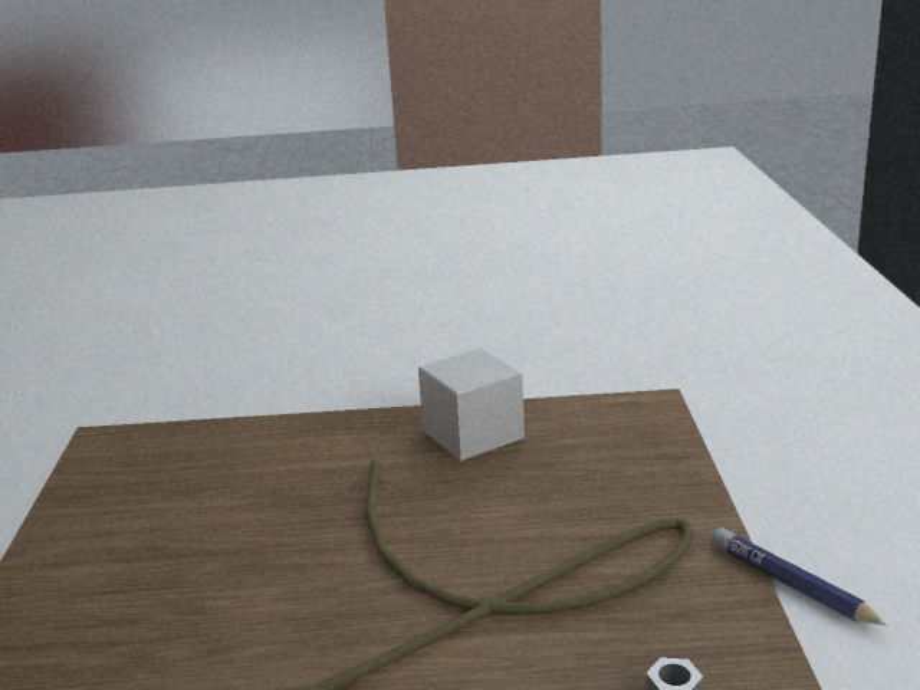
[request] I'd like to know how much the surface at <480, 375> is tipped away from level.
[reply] 1°
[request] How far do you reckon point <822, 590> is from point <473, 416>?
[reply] 210 mm
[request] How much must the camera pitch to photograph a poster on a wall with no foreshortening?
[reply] 25°
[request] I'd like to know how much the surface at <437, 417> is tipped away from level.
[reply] 90°
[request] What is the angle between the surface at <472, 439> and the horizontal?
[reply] 90°
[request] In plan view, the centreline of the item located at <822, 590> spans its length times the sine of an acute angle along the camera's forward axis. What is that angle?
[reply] 51°
